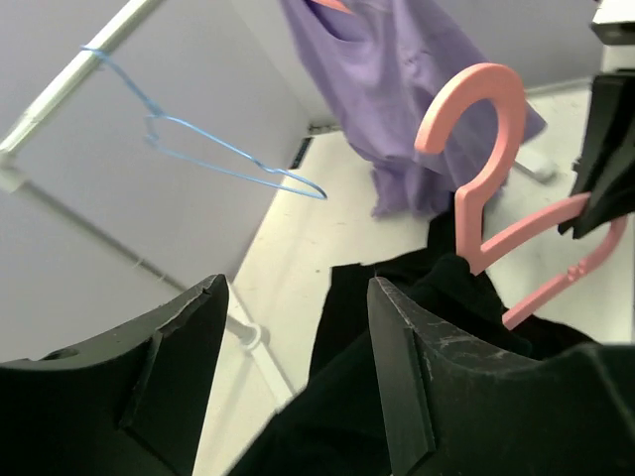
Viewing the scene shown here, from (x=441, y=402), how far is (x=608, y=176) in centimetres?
32.1

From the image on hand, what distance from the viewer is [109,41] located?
40.0 centimetres

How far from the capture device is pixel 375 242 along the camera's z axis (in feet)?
2.383

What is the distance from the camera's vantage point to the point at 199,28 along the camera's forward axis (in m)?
0.800

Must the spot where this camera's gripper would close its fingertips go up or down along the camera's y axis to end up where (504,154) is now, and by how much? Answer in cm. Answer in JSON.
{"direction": "up", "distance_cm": 6.5}

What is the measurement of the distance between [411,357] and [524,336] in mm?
482

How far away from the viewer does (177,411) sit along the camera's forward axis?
0.314 feet

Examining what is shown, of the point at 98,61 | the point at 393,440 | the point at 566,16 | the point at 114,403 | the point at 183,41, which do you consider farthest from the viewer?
the point at 183,41

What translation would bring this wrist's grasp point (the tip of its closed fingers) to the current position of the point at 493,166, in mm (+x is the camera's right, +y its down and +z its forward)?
(108, -59, 66)

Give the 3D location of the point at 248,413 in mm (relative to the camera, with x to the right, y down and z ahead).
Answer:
(-106, 297, 672)

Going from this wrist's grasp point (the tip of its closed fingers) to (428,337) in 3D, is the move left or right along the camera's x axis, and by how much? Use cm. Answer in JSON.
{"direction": "right", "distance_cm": 3.1}

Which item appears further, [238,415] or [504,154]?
[238,415]

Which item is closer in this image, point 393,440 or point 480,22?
point 393,440

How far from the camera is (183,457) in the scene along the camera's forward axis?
10.1 cm

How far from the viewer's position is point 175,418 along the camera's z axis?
0.095 meters

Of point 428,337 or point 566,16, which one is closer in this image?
point 428,337

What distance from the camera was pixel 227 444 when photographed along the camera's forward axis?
66.0 cm

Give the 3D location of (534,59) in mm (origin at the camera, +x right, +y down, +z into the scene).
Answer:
(419, -340, 719)

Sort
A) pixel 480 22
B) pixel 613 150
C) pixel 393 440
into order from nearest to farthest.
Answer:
pixel 393 440, pixel 613 150, pixel 480 22

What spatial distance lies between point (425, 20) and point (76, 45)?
1.888ft

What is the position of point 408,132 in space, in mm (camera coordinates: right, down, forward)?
(129, -143, 510)

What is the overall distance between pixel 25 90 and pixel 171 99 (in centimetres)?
24.1

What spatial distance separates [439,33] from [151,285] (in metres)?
0.637

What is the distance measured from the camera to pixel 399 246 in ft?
2.272

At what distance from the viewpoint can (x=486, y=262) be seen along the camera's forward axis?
0.813 feet

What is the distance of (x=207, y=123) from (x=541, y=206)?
648 mm

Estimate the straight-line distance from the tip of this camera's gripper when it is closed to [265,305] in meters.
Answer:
0.654
